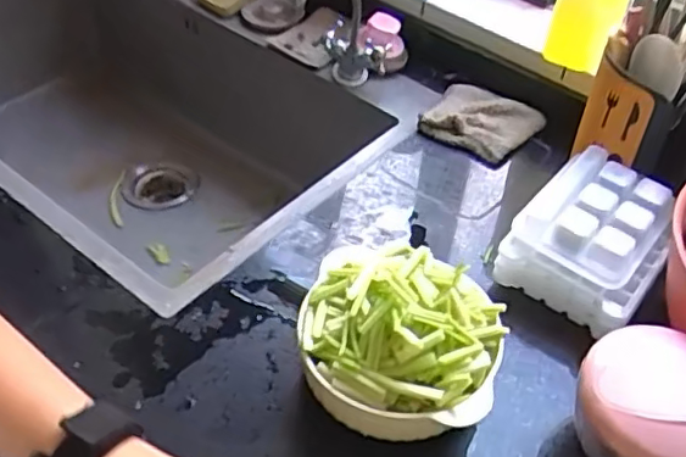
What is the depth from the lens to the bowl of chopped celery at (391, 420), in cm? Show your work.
Edges: (298, 342), (504, 342)
Real size across the line of sight ≈ 16.3 cm
Apparent size = 504 − 298 = 206 px
Focal length ≈ 710 px
Depth = focal length × real size ÷ apparent size = 710 × 16.3 ÷ 206 = 56.2 cm
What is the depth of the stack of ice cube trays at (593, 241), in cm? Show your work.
Edges: (634, 170), (552, 309)
Real size across the line of sight ≈ 15.1 cm
Apparent size = √((634 − 552)² + (309 − 170)²) = 161 px
Depth = focal length × real size ÷ apparent size = 710 × 15.1 ÷ 161 = 66.6 cm
